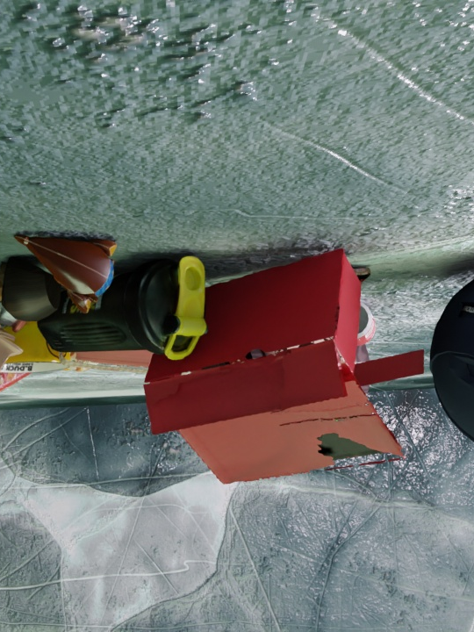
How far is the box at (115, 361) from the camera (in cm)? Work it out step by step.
Edge pixels: (70, 358), (152, 358)
True size parallel to the image plane ≈ 11.0 cm
Size in pixels = 152 - 70 = 82 px
Focal length ≈ 810 px
Distance from the camera = focal length * true size / size in pixels = 810 * 11.0 / 82 = 108.7 cm
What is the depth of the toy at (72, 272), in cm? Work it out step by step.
Edge pixels: (17, 241), (115, 241)
True size parallel to the image plane ≈ 9.0 cm
Size in pixels = 115 - 17 = 98 px
Distance from the camera = focal length * true size / size in pixels = 810 * 9.0 / 98 = 74.4 cm
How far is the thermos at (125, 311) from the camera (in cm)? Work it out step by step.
Edge pixels: (37, 324), (205, 321)
True size parallel to the image plane ≈ 17.9 cm
Size in pixels = sqrt((205 - 37)^2 + (324 - 321)^2) = 168 px
Distance from the camera = focal length * true size / size in pixels = 810 * 17.9 / 168 = 86.3 cm
